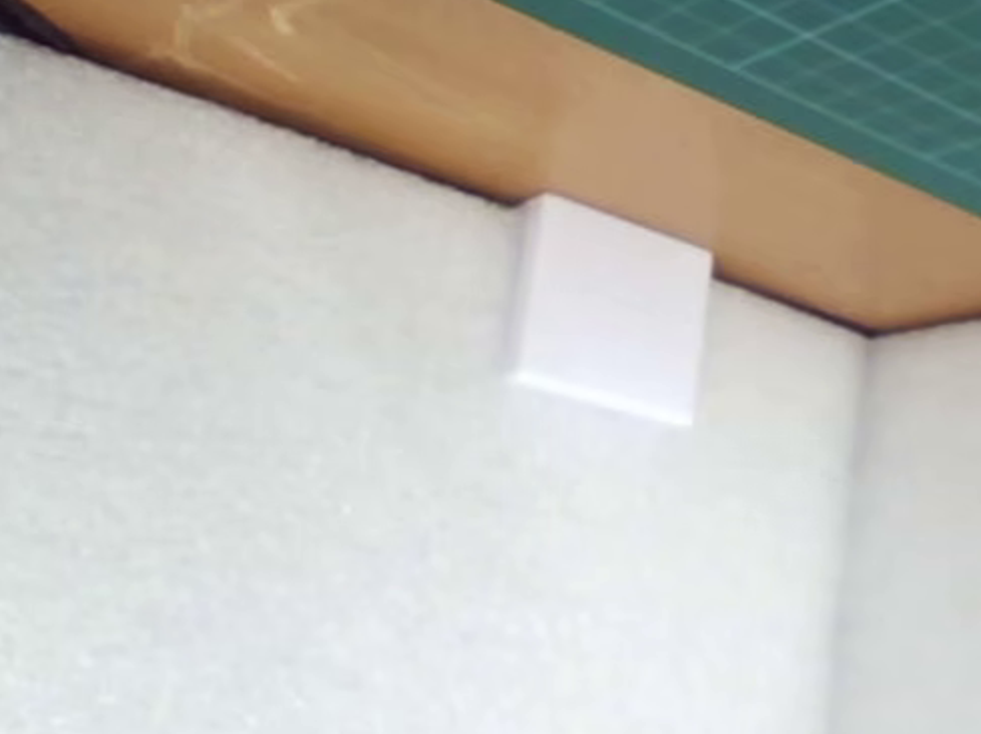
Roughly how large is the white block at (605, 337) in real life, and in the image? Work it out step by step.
Actual span ≈ 6.8 cm
Edges: (597, 404), (620, 219)
Apparent span = √((620 - 597)² + (404 - 219)²) = 186 px
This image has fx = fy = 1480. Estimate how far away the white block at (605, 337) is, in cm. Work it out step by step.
Depth = focal length · actual span / apparent span = 1480 · 6.8 / 186 = 54.1 cm
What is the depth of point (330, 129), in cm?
48.7
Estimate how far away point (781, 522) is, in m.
0.583
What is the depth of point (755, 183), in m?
0.493
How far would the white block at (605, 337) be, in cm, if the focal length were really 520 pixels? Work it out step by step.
Depth = focal length · actual span / apparent span = 520 · 6.8 / 186 = 19.0 cm
